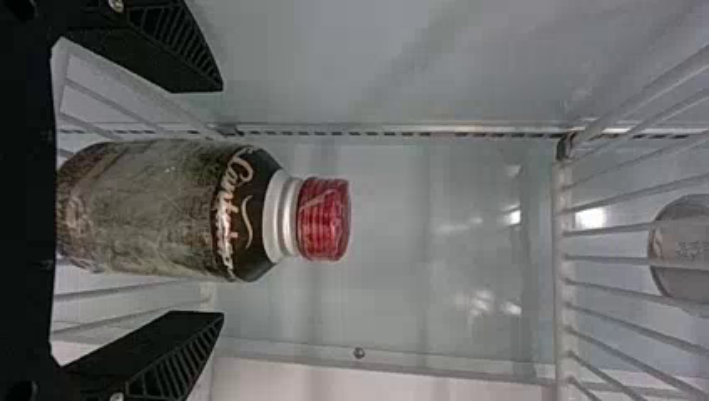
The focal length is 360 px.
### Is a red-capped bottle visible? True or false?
true

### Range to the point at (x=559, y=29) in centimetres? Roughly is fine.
15

